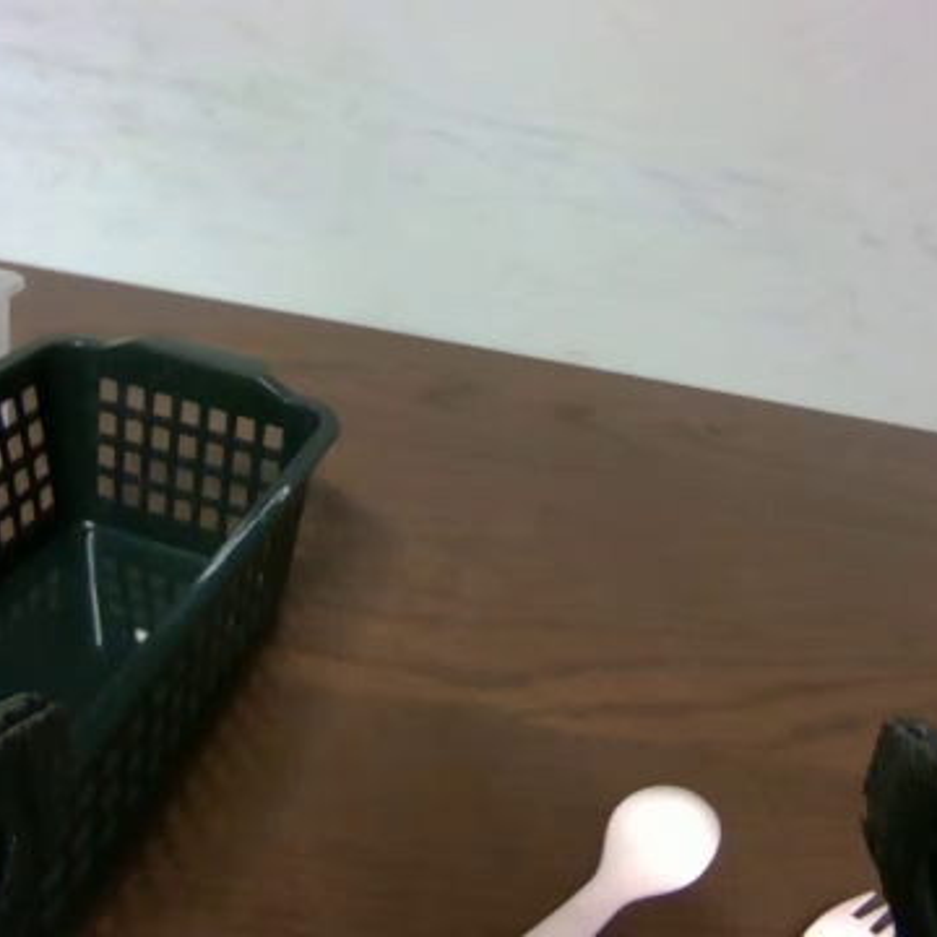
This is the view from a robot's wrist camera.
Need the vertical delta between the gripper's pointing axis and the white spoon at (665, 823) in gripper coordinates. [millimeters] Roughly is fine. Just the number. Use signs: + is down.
+160
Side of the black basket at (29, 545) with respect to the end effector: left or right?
left
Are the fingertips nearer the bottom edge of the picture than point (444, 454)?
yes
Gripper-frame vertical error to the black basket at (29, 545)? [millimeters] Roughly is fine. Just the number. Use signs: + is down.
+103
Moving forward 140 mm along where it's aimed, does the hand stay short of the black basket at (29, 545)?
yes
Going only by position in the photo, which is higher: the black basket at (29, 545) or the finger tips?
the black basket at (29, 545)
